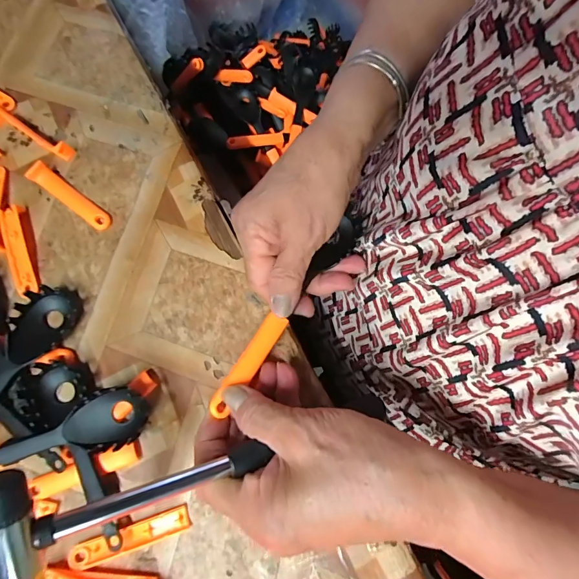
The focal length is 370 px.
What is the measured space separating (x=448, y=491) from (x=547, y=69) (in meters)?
0.178

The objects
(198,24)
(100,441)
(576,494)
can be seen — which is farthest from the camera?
(198,24)

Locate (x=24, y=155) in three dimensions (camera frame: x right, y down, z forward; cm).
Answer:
(-22.5, -11.4, 31.7)

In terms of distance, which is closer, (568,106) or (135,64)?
(568,106)

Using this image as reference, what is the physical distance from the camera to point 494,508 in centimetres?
16.5

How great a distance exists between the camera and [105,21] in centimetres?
34.8

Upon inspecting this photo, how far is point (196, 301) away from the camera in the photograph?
0.277 meters

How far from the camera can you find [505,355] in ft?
0.612

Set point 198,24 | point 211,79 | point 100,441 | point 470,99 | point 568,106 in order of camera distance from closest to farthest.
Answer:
point 568,106 → point 470,99 → point 100,441 → point 211,79 → point 198,24

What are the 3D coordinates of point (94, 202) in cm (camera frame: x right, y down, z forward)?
(-15.6, -7.0, 29.9)

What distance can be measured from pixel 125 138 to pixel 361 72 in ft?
0.653

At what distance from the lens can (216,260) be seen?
0.284 m

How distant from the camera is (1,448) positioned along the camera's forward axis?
0.785 feet

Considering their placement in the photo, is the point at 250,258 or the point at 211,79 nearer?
the point at 250,258

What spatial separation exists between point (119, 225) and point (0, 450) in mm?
172

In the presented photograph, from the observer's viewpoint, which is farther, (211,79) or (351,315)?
(211,79)

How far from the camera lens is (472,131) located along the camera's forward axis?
0.168 meters

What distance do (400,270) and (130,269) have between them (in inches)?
7.74

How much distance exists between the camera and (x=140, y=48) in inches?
24.50

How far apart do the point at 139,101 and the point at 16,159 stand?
0.374 ft

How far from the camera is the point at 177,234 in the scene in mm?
291

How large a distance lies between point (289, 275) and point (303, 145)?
0.268ft

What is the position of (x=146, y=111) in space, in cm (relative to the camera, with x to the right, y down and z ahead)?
(-12.3, -15.3, 32.1)
